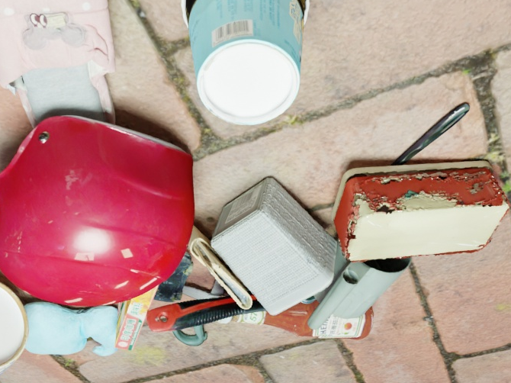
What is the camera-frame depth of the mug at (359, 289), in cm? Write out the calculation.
Opposite edges: (309, 326), (410, 258)
True size parallel to the image plane ≈ 14.2 cm
Size in the image = √((410 - 309)² + (326 - 258)²) = 122 px
Focal length ≈ 700 px
Depth = focal length × true size / size in the image = 700 × 14.2 / 122 = 81.5 cm
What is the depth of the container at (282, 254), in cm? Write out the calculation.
Opposite edges: (234, 198), (317, 294)
True size parallel to the image plane ≈ 14.0 cm
Size in the image = √((317 - 234)² + (294 - 198)²) = 127 px
Depth = focal length × true size / size in the image = 700 × 14.0 / 127 = 77.2 cm
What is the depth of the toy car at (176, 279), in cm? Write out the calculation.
Opposite edges: (186, 252), (167, 302)
True size parallel to the image plane ≈ 6.6 cm
Size in the image = √((186 - 167)² + (302 - 252)²) = 53 px
Depth = focal length × true size / size in the image = 700 × 6.6 / 53 = 87.2 cm
